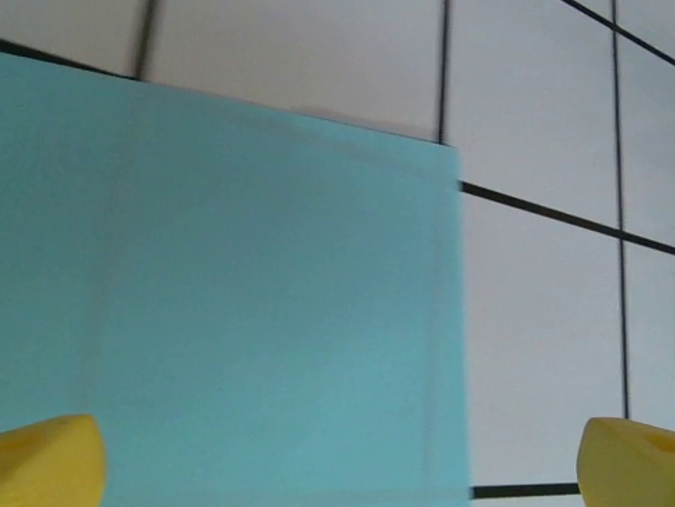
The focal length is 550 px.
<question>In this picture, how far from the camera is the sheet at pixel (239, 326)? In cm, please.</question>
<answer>14.4 cm</answer>
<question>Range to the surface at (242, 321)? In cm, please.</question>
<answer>14.4 cm</answer>
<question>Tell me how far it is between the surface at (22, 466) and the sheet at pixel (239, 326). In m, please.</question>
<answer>0.074 m</answer>
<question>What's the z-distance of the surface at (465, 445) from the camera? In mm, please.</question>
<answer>175 mm</answer>
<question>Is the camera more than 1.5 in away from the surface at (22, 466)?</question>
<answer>yep</answer>
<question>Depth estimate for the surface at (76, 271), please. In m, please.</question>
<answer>0.126 m</answer>
